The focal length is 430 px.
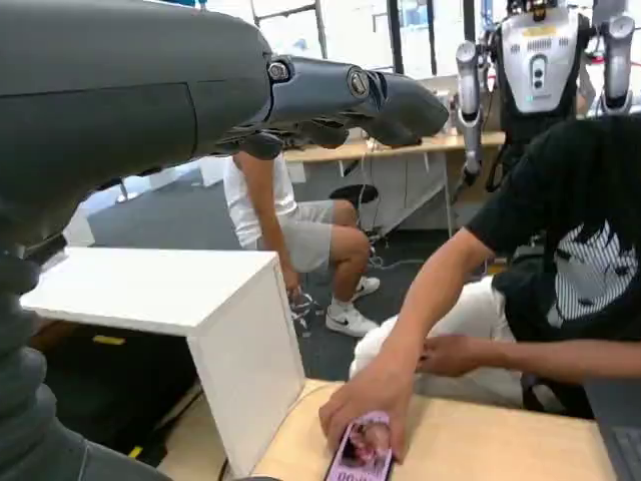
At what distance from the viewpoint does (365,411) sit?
0.566 metres

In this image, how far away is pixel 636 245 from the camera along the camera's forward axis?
596 millimetres

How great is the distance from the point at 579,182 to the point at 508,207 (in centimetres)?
10.9

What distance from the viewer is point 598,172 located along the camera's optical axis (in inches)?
24.93

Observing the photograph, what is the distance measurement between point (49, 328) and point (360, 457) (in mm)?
620

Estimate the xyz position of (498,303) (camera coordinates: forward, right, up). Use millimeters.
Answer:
(855, 360, -127)

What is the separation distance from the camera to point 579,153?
25.22 inches

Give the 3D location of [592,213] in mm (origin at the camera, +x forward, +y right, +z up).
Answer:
(647, 421, 41)

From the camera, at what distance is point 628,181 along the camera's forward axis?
597mm

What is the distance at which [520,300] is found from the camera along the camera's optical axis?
0.817 metres

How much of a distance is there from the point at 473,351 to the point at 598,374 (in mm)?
182

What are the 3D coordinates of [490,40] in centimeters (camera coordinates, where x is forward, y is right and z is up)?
(161.2, 64.8, 76.3)

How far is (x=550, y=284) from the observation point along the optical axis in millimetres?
753

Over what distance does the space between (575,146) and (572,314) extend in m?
0.278

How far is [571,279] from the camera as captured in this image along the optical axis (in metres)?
0.702

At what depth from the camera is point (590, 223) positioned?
0.651 meters

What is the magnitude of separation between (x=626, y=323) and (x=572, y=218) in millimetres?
175
